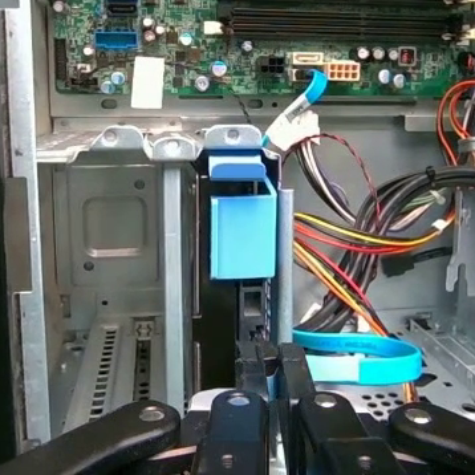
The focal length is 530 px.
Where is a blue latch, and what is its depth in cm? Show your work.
Pixel: (243, 219)
Edges: (242, 152), (244, 279)
Span in pixels = √((244 − 242)² + (279 − 152)²) = 127 px
Physical span ≈ 4.0 cm
Depth = focal length × physical span ÷ span in pixels = 530 × 4.0 ÷ 127 = 16.7 cm
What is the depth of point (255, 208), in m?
0.16
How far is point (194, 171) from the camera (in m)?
0.17
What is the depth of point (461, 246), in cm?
28.5
